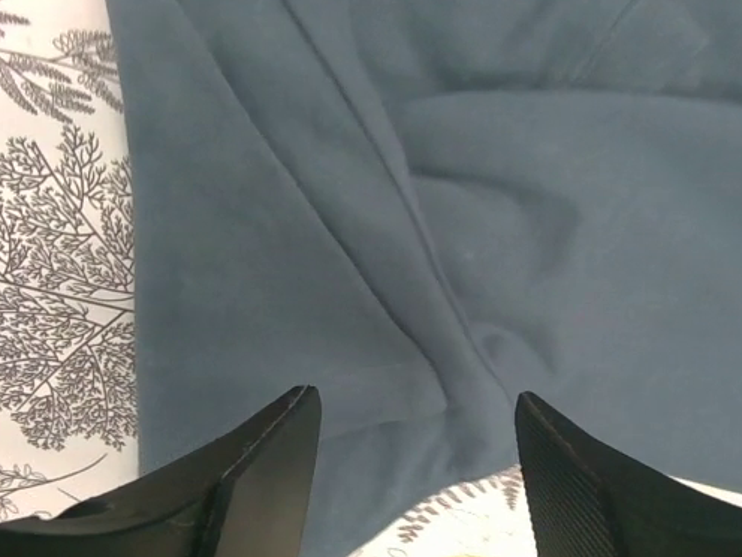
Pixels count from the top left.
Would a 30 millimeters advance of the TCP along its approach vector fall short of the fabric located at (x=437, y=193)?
Yes
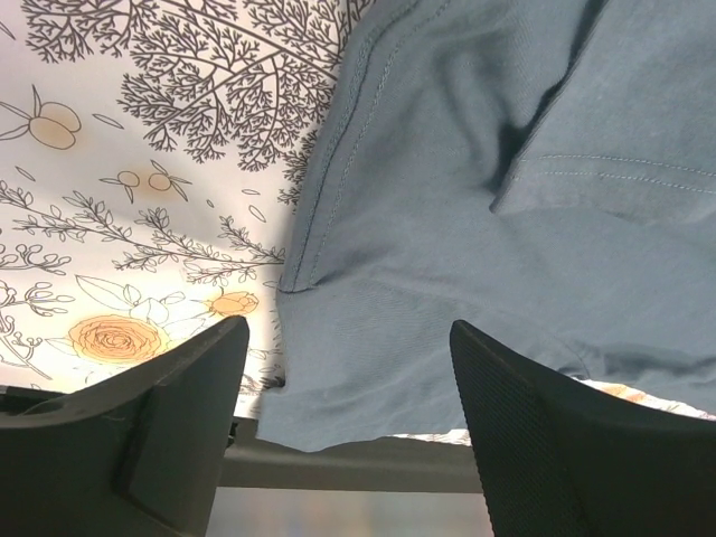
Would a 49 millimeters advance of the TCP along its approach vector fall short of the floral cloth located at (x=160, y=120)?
No
